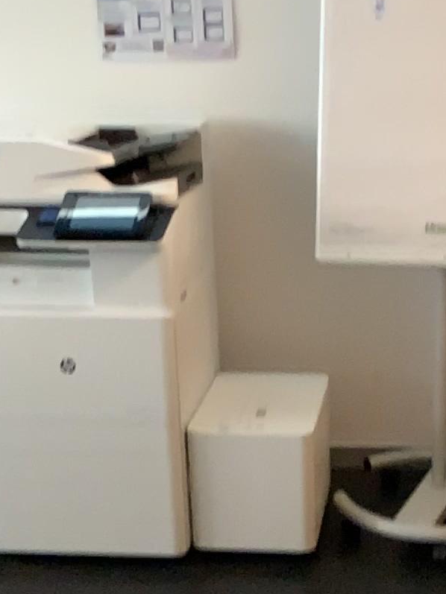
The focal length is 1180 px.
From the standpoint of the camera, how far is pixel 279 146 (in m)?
3.75

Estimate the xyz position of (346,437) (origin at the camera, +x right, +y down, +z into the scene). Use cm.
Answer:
(41, 47, 395)

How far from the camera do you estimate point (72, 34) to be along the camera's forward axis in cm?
375

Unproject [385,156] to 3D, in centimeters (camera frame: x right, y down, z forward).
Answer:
(45, -38, 326)

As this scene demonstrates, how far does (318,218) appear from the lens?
130 inches

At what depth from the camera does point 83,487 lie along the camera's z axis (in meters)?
3.28

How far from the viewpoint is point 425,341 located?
381 cm

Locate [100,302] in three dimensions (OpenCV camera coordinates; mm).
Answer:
(-315, 17, 3120)

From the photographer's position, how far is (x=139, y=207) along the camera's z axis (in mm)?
3147

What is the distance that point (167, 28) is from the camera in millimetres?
3699

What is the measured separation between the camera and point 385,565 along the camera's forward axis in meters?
3.35

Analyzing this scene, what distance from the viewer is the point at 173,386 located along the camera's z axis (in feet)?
10.7
